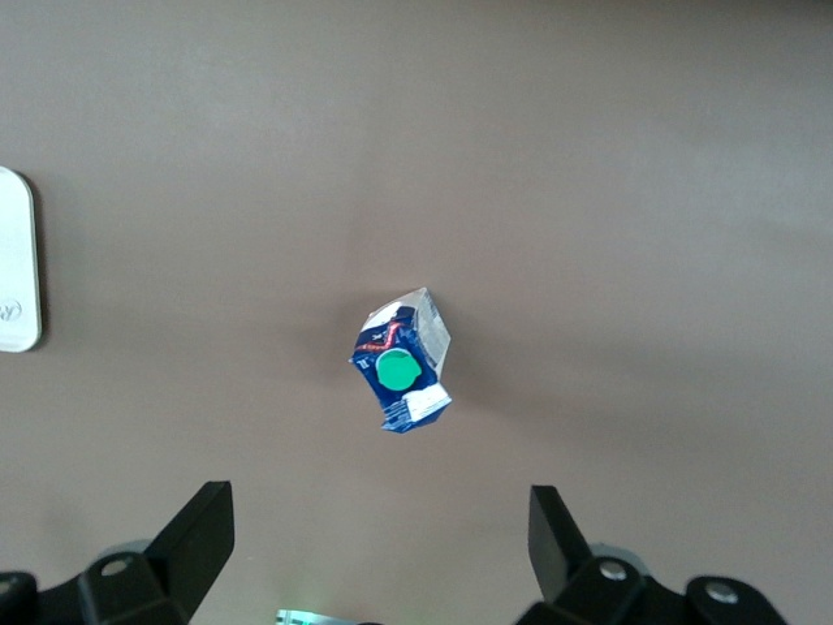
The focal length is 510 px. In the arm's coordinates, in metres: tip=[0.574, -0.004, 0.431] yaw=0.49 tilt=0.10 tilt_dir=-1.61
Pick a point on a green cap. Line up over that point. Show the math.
Green cap: pixel (397, 367)
Going straight down, the gripper lands at: (422, 305)
Offset right in the image ≈ -0.016 m
Offset up in the image ≈ -0.028 m
Image right, in the arm's axes = (cos(yaw), sin(yaw)) = (cos(0.49), sin(0.49)) = (0.882, 0.471)
Image up, in the arm's axes = (-sin(yaw), cos(yaw)) = (-0.471, 0.882)
Move = offset right * image right + offset up * image up = -0.016 * (0.882, 0.471) + (-0.028) * (-0.471, 0.882) = (-0.001, -0.032) m
Target = tip + move = (0.574, -0.004) + (-0.001, -0.032) = (0.573, -0.036) m
Length of the move = sqrt((-0.001)^2 + (-0.032)^2) = 0.032 m
Lined up already (within 0.02 m)? 0.032 >= 0.02, so no
